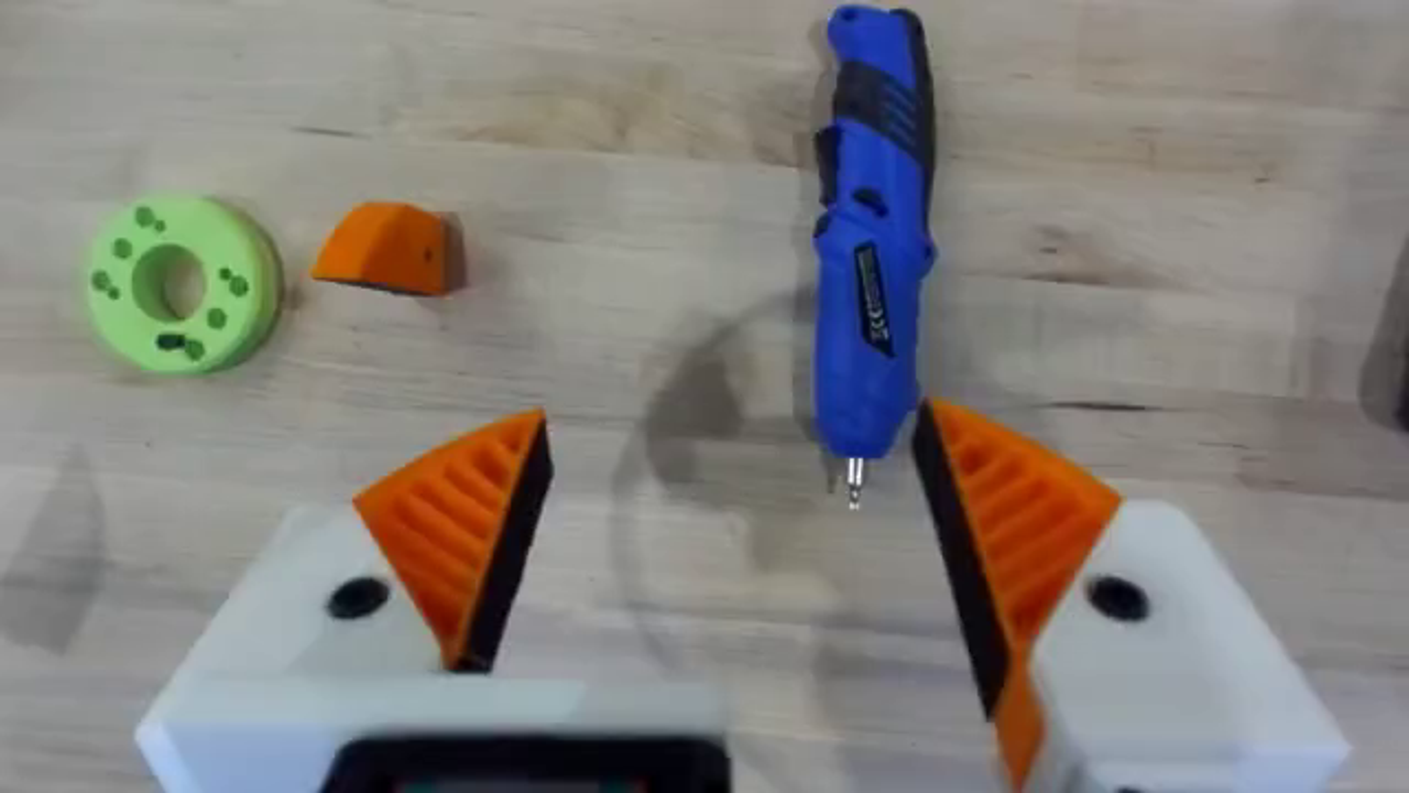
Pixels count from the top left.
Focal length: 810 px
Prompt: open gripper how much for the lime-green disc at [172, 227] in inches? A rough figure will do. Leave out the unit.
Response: 4

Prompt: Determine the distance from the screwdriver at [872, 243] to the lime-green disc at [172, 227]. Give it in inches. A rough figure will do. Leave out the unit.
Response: 13

